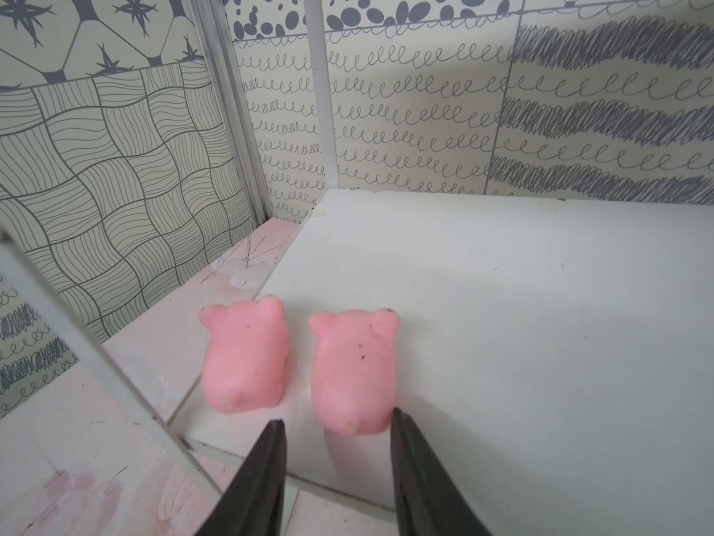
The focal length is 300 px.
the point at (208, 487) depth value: 4.9 inches
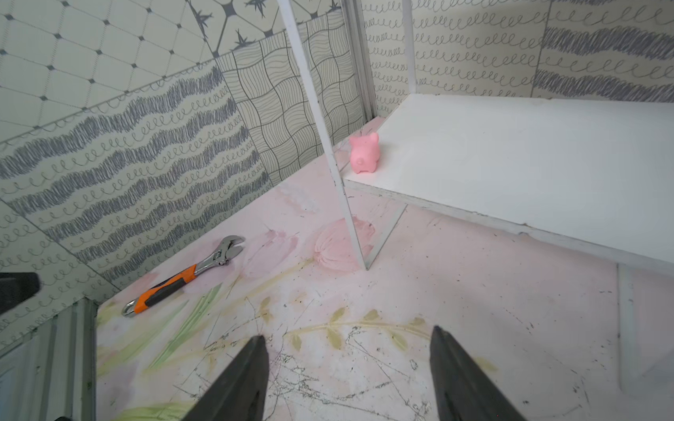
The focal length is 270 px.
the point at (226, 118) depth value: 20.8 inches
